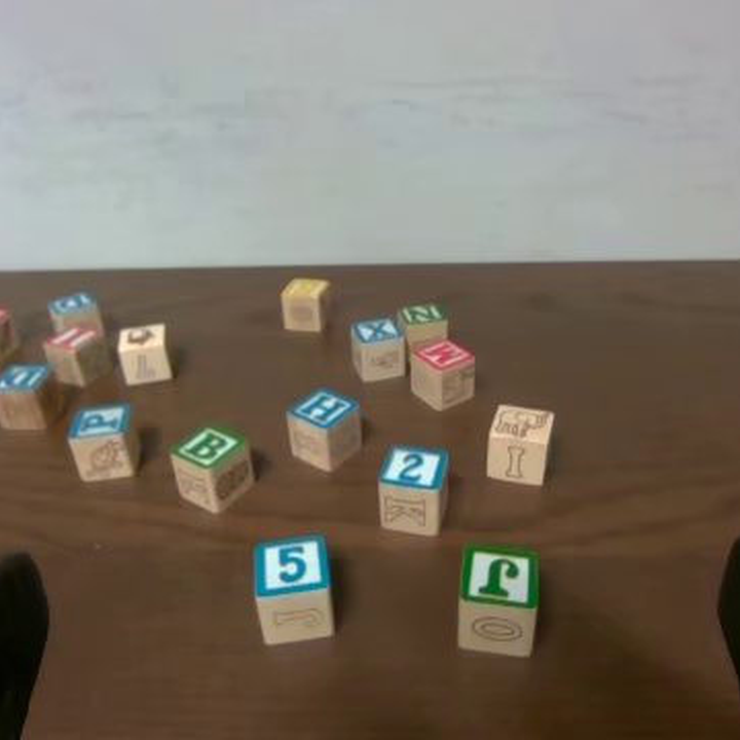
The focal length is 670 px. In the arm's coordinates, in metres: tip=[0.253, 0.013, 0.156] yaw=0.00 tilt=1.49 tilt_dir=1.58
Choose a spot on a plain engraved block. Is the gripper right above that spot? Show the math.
Plain engraved block: at (525, 424)
Where the gripper would land: below the picture
Offset right in the picture: about 0.072 m
Offset up in the picture: about 0.226 m
Picture right, in the arm's axes = (cos(yaw), sin(yaw)) = (cos(0.00), sin(0.00)) = (1.000, 0.000)
Picture up, in the arm's axes = (-sin(yaw), cos(yaw)) = (0.000, 1.000)
Move = offset right * picture right + offset up * picture up = 0.072 * (1.000, 0.000) + 0.226 * (0.000, 1.000) = (0.072, 0.226) m
Goal = tip + move = (0.253, 0.013) + (0.072, 0.226) = (0.325, 0.239) m
Distance to move = sqrt(0.072^2 + 0.226^2) = 0.237 m
Lined up (within 0.02 m)? 0.237 >= 0.02, so no
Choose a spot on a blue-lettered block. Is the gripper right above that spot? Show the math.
Blue-lettered block: at (103, 434)
Where the gripper would land: below the picture
Offset right in the picture: about -0.153 m
Offset up in the picture: about 0.228 m
Picture right, in the arm's axes = (cos(yaw), sin(yaw)) = (cos(0.00), sin(0.00)) = (1.000, 0.000)
Picture up, in the arm's axes = (-sin(yaw), cos(yaw)) = (0.000, 1.000)
Move = offset right * picture right + offset up * picture up = -0.153 * (1.000, 0.000) + 0.228 * (0.000, 1.000) = (-0.153, 0.228) m
Goal = tip + move = (0.253, 0.013) + (-0.153, 0.228) = (0.100, 0.241) m
Distance to move = sqrt((-0.153)^2 + 0.228^2) = 0.275 m
Lined up (within 0.02 m)? 0.275 >= 0.02, so no
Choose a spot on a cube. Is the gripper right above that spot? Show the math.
Cube: at (323, 420)
Where the gripper would land: below the picture
Offset right in the picture: about -0.035 m
Offset up in the picture: about 0.235 m
Picture right, in the arm's axes = (cos(yaw), sin(yaw)) = (cos(0.00), sin(0.00)) = (1.000, 0.000)
Picture up, in the arm's axes = (-sin(yaw), cos(yaw)) = (0.000, 1.000)
Move = offset right * picture right + offset up * picture up = -0.035 * (1.000, 0.000) + 0.235 * (0.000, 1.000) = (-0.035, 0.235) m
Goal = tip + move = (0.253, 0.013) + (-0.035, 0.235) = (0.218, 0.248) m
Distance to move = sqrt((-0.035)^2 + 0.235^2) = 0.238 m
Lined up (within 0.02 m)? 0.238 >= 0.02, so no
